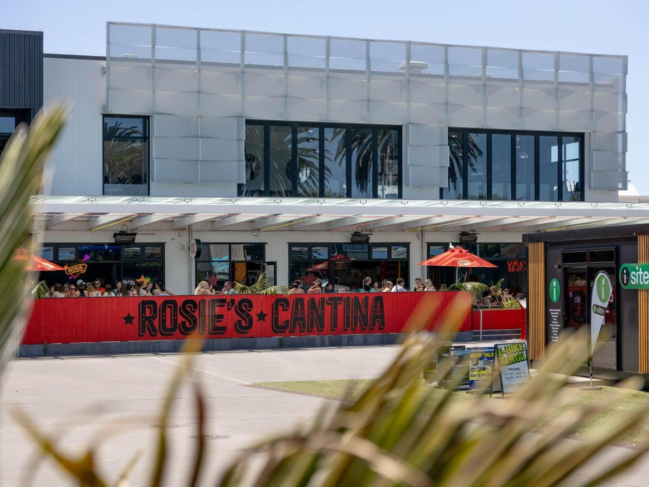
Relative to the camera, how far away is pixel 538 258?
16.9m

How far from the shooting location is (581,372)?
49.6ft

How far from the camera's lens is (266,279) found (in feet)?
87.0

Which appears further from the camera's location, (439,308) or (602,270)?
(439,308)

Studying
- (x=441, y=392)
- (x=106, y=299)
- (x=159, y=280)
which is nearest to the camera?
(x=441, y=392)

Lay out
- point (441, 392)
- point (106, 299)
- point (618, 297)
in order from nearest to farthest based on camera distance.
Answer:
point (441, 392)
point (618, 297)
point (106, 299)

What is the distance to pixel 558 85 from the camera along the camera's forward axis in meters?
35.6

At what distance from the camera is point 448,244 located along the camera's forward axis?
33.7 m

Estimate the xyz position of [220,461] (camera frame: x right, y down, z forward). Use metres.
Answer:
(-1.06, 2.21, 8.40)

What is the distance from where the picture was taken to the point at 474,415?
41.0 inches

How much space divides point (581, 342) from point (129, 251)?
29307 millimetres

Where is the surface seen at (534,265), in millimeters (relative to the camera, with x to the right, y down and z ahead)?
(4309, 442, 16978)

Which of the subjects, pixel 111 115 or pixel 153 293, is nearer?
pixel 153 293

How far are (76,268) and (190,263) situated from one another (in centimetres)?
402

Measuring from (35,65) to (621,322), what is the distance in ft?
74.0

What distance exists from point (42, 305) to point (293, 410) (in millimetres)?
10138

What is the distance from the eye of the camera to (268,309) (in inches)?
868

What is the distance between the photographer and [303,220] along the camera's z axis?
1177 inches

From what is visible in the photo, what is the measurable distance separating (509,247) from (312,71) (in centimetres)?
1092

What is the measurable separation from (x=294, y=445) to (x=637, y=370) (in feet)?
47.3

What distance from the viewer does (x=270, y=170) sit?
1296 inches

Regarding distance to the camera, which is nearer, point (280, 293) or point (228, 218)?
point (280, 293)

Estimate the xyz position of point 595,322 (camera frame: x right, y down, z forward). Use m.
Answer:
(4.79, 1.40, 14.60)
